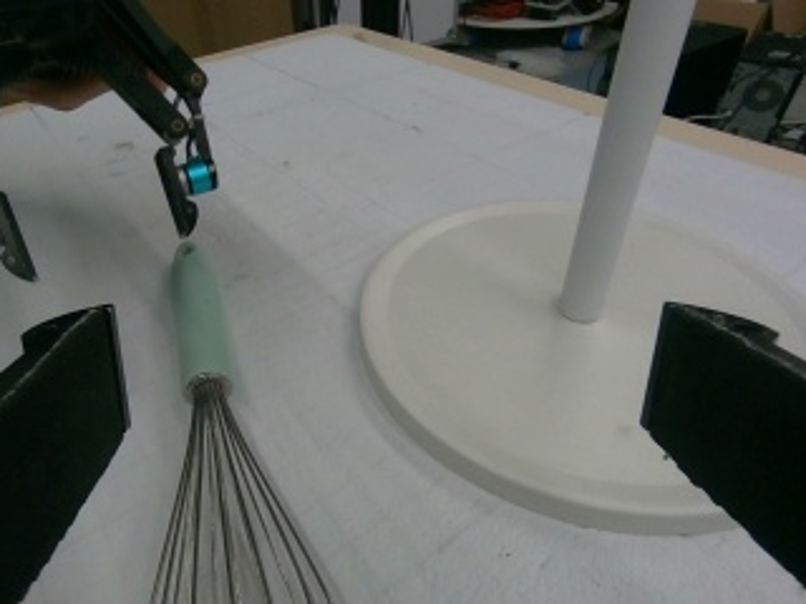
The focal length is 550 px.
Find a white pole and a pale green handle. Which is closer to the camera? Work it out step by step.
White pole: at (615, 169), depth ≈ 20.8 cm
Pale green handle: at (197, 295), depth ≈ 26.9 cm
Comparison: 20.8 < 26.9
Answer: white pole
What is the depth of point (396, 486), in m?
0.206
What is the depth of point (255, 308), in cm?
29.4
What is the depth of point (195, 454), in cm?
22.5
